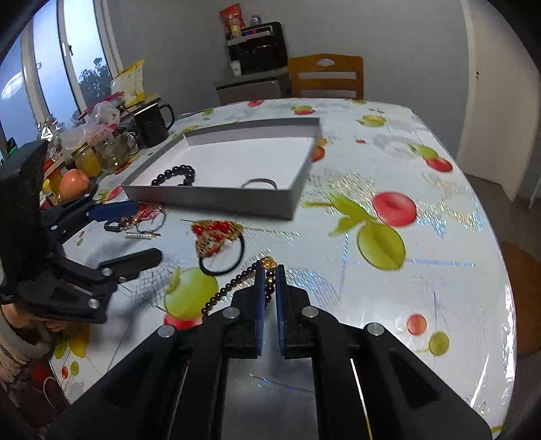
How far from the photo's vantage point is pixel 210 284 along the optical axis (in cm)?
16.7

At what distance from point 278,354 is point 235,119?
529mm

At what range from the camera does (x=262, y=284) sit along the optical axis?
99 mm

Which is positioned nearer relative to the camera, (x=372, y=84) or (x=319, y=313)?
(x=319, y=313)

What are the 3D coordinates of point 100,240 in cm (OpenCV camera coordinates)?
(-26.4, 2.8, 24.9)

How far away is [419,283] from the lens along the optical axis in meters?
0.127

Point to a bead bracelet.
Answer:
(174,171)

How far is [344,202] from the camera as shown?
8.09 inches

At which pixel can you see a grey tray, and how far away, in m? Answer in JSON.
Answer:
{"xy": [216, 198], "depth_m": 0.214}

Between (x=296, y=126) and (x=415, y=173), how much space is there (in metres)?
0.199

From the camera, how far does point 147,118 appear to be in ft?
1.497

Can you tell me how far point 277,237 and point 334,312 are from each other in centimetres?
8.7

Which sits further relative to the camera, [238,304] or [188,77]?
[188,77]

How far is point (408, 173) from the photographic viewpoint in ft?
0.728

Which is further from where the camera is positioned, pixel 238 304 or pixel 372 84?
pixel 372 84

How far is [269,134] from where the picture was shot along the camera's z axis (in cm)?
34.0

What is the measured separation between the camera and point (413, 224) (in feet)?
0.548

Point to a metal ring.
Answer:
[259, 183]

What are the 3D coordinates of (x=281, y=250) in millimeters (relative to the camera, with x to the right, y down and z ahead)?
(11, 25, 179)

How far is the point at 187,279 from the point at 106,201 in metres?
0.329
